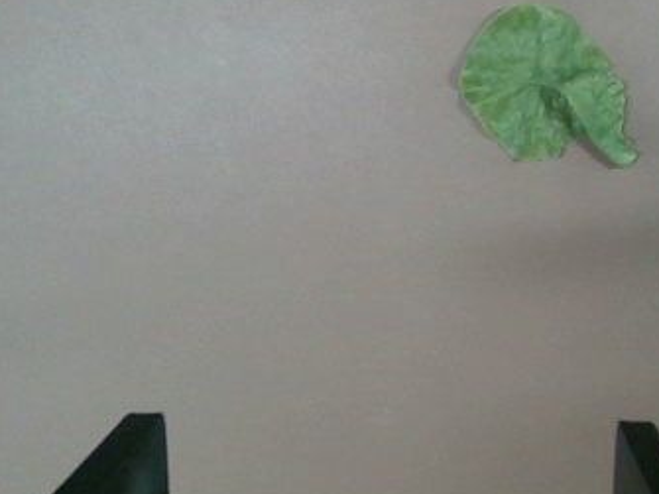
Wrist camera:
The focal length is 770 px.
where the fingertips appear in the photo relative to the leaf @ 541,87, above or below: below
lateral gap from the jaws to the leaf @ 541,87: right: 9 centimetres
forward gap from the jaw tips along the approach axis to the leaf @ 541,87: 42 centimetres
